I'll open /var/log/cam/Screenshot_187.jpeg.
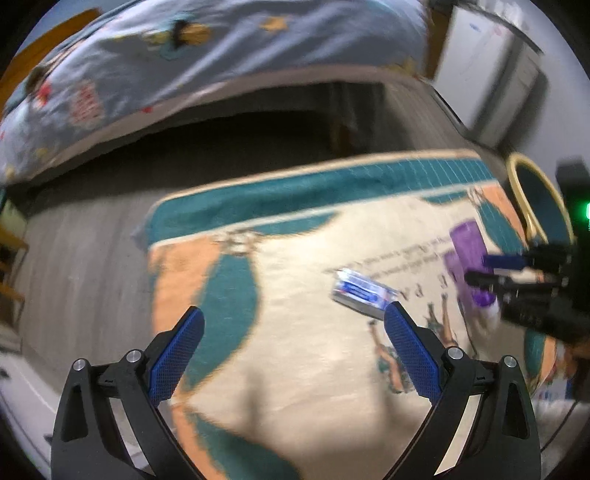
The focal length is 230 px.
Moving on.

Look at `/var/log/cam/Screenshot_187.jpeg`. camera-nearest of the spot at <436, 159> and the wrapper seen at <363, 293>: the wrapper seen at <363, 293>
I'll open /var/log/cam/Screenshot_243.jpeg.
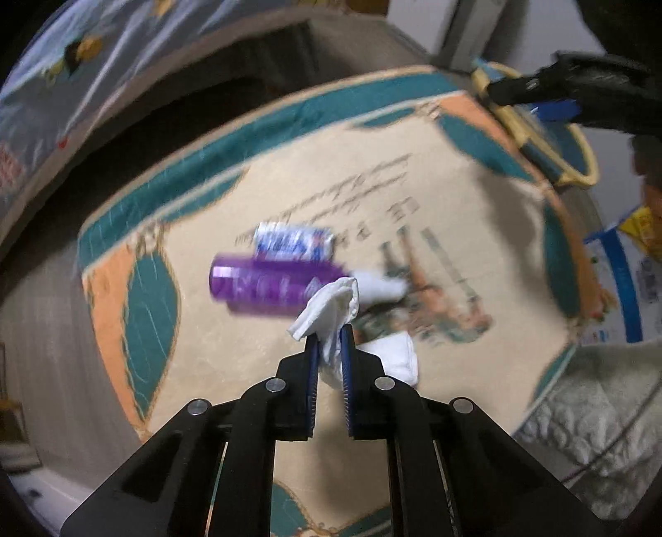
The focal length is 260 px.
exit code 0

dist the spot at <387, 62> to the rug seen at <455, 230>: 78.8 cm
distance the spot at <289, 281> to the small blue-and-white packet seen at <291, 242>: 3.4 cm
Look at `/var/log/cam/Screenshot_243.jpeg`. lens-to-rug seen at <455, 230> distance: 19.6 cm
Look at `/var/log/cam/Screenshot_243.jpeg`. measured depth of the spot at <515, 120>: 20.6 cm
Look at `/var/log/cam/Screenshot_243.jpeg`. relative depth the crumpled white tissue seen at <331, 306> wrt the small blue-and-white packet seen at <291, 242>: -6.2 cm
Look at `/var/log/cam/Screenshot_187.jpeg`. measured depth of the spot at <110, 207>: 52.8 cm
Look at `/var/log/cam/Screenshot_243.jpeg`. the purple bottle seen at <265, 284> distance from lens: 14.9 cm
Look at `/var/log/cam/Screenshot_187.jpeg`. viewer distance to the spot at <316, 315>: 19.0 cm
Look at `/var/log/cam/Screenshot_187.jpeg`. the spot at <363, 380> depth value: 16.3 cm
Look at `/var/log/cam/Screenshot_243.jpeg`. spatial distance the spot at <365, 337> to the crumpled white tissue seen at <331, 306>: 7.3 cm
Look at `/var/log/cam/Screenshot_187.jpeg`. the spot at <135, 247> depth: 47.1 cm
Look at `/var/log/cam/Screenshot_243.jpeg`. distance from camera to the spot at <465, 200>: 20.4 cm
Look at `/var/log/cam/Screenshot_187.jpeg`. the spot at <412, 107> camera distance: 73.9 cm
